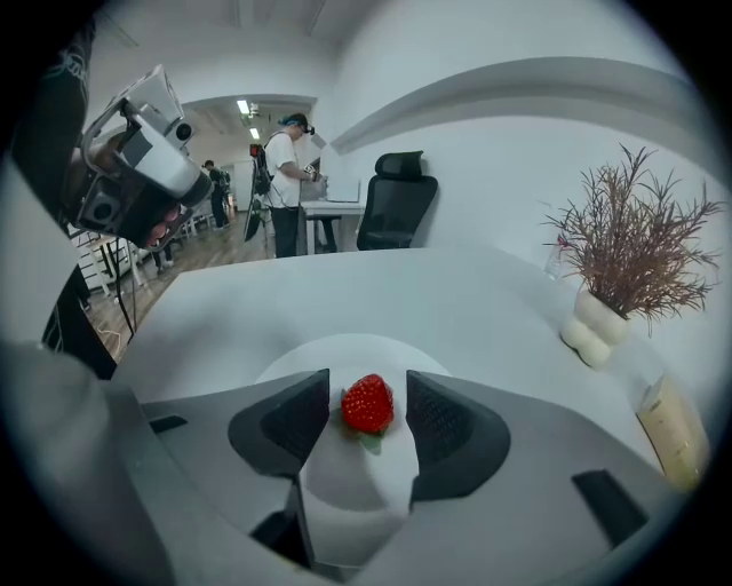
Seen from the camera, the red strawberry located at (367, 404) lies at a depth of 8.7 cm.
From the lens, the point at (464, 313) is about 22.0 cm away.
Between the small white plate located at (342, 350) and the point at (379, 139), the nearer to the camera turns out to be the small white plate located at (342, 350).
